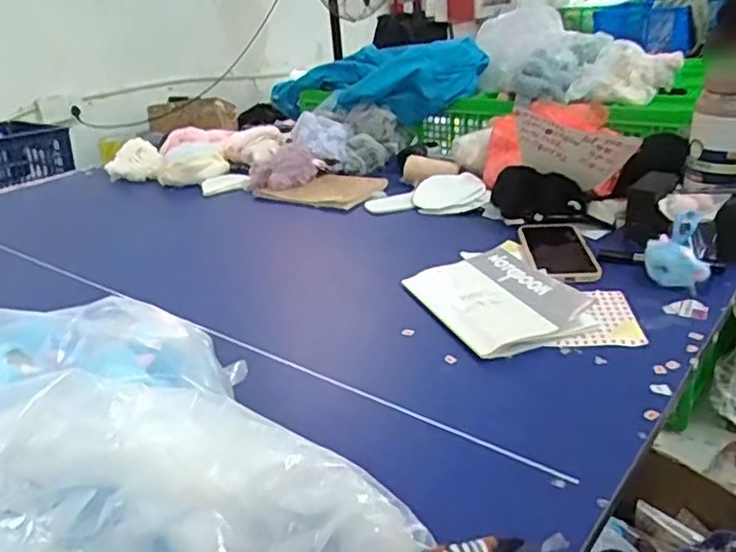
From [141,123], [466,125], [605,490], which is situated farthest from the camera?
[141,123]

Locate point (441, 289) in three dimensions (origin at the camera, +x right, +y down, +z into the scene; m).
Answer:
(0.085, 0.015, 0.745)

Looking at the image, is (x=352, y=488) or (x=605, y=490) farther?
(x=605, y=490)

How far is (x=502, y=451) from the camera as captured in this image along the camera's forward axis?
20.27 inches

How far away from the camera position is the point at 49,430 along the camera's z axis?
0.351 metres

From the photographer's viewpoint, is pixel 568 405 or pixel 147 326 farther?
pixel 568 405

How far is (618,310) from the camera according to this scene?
695 millimetres

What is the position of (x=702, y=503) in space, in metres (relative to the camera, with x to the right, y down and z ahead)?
(0.452, 0.307, 0.865)

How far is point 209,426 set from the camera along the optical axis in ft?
1.219

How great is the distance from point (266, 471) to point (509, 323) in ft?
1.211

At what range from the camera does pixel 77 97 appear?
90.40 inches

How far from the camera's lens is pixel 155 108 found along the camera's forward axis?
2.421 metres

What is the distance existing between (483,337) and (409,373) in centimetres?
8.8

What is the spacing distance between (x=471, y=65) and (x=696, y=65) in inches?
21.36

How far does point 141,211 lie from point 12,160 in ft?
3.103

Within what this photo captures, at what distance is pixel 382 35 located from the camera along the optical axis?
5.186 ft

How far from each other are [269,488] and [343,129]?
96.2cm

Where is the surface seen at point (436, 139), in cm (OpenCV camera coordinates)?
(14.4, -28.7, 134.9)

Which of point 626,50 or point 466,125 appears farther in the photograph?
point 466,125

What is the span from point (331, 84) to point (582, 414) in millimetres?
1114

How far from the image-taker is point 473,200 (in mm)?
1019

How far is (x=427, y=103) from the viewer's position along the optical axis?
1.303 meters

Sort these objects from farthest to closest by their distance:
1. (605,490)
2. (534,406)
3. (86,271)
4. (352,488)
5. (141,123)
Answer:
(141,123) → (86,271) → (534,406) → (605,490) → (352,488)
